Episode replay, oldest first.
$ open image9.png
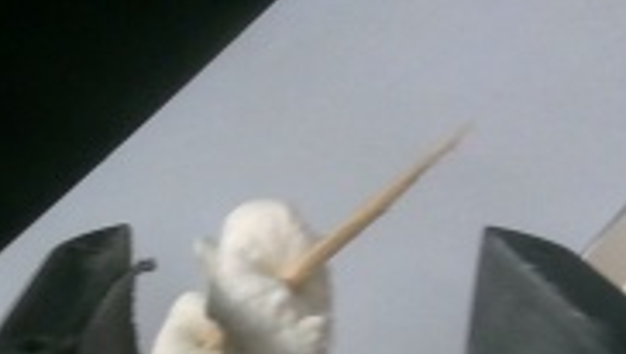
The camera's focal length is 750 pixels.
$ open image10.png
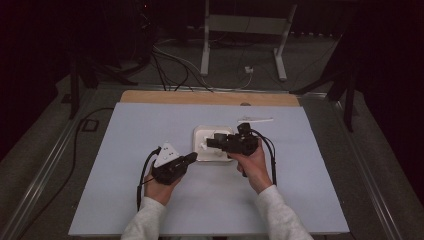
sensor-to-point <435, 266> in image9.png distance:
29.9 cm
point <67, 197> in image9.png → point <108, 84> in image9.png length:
37.1 cm
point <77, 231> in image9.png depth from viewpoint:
44.8 cm
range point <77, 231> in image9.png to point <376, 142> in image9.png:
19.7 cm
